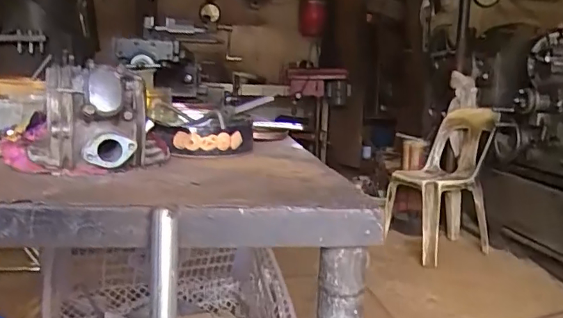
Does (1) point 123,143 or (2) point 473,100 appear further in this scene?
(2) point 473,100

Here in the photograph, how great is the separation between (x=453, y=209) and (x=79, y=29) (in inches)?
81.02

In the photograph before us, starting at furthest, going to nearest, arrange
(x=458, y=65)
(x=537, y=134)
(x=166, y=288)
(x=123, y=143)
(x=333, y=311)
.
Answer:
(x=458, y=65) > (x=537, y=134) > (x=123, y=143) > (x=333, y=311) > (x=166, y=288)

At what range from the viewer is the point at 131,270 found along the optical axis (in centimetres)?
99.4

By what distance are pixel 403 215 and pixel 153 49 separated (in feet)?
5.621

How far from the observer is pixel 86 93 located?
0.525 metres

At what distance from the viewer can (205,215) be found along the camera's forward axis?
0.445m

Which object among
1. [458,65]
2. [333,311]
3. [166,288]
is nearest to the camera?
[166,288]

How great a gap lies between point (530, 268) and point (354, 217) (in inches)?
86.77

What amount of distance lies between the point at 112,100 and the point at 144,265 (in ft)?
1.756

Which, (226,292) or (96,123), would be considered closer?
(96,123)

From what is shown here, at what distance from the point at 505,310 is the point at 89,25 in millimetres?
2120

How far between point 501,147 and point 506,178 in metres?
0.176

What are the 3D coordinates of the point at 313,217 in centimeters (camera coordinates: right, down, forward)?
(2.9, 5.3, 45.6)

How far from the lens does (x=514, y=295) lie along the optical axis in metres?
1.864

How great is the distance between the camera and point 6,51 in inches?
78.32

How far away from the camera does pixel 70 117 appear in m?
0.528

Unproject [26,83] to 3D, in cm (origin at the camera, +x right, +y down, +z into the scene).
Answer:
(-49.7, -14.8, 98.6)

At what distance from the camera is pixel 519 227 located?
2.273m

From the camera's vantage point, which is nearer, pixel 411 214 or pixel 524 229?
pixel 524 229

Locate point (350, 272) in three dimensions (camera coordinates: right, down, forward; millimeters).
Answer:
(66, 109, 484)

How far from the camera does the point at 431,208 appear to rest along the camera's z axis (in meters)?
2.235

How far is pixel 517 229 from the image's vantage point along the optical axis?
2.294m
